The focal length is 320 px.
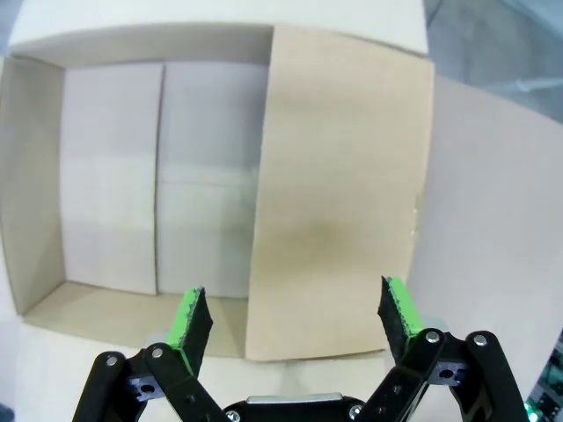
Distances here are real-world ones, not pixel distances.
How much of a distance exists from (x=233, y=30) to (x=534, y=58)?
1.813 metres

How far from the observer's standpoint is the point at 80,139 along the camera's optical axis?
0.958 ft

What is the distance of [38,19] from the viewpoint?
17.1cm

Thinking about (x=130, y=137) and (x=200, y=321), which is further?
(x=130, y=137)

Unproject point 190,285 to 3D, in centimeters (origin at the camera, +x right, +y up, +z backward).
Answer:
(-9.9, -7.3, -33.4)

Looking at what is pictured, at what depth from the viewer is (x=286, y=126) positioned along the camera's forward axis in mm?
190

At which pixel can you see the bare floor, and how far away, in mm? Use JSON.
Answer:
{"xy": [479, 193], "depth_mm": 338}

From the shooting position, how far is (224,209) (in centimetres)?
31.9

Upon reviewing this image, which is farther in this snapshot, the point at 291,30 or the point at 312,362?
the point at 312,362

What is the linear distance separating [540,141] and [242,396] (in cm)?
47.7

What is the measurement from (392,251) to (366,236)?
2.6cm

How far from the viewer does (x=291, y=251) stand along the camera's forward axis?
209 mm

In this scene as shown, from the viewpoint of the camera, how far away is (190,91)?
293mm

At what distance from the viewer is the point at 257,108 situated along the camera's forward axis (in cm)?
30.1

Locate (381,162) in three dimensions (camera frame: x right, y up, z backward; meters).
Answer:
(0.067, 0.037, -0.206)

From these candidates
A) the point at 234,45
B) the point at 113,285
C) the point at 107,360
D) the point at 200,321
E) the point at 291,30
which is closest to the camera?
the point at 107,360

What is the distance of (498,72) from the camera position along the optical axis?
3.841 ft

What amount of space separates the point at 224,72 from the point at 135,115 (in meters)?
0.100
